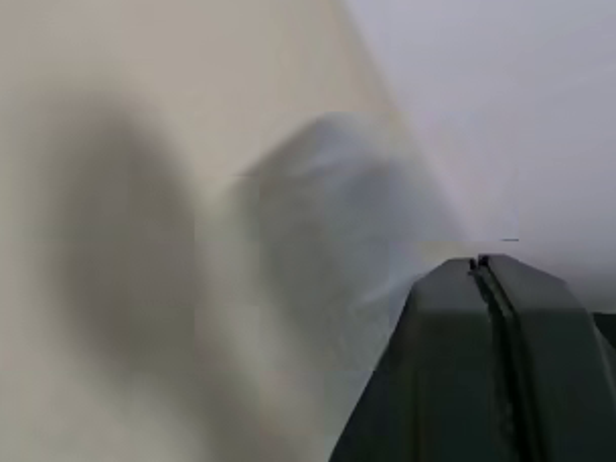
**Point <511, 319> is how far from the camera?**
2.9 inches.

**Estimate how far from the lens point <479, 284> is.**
3.3 inches.

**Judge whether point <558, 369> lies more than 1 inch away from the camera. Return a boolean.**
True

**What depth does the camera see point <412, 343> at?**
2.9 inches.

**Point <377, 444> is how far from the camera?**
2.6 inches.

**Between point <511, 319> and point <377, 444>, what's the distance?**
0.7 inches.

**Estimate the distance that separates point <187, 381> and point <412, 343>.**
6.8 inches.

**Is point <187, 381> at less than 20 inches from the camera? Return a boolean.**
True

